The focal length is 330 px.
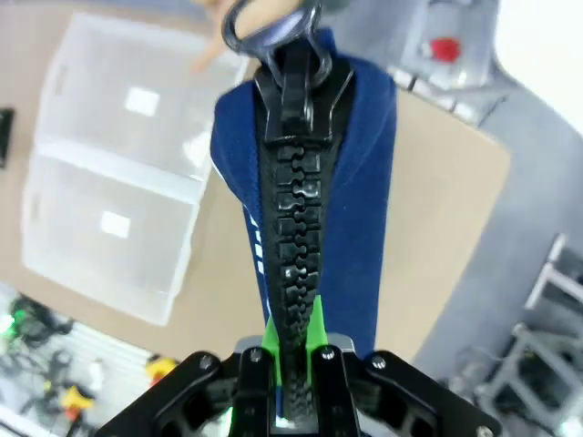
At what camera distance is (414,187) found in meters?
0.520

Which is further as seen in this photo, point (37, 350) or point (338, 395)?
point (37, 350)

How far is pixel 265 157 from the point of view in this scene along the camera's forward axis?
0.296ft

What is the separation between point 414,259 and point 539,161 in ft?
4.945

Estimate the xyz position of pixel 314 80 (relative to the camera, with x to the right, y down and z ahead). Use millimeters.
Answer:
(6, -42, 91)

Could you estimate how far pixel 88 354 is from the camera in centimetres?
71.9

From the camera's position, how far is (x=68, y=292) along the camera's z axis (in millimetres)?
529

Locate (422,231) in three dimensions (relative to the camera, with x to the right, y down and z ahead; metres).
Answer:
(0.224, 0.016, 0.543)

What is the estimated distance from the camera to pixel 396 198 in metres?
0.524

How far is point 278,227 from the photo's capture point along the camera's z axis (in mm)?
92

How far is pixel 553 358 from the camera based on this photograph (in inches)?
50.48

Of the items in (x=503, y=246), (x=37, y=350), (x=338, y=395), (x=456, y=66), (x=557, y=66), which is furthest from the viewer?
(x=503, y=246)

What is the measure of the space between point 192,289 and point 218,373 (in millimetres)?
474

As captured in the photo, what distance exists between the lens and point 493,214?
4.908 ft

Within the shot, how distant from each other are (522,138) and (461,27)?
65.8cm

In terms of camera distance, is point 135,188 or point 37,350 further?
point 37,350

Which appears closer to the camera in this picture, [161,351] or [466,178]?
[466,178]

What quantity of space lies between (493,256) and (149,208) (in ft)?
5.612

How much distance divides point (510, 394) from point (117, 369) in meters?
2.197

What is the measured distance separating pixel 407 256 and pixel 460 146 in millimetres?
214

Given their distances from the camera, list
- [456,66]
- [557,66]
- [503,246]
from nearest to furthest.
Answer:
[557,66] → [456,66] → [503,246]

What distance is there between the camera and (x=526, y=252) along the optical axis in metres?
1.586

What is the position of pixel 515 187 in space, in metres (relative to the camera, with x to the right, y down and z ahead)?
(1.179, -0.188, 1.471)
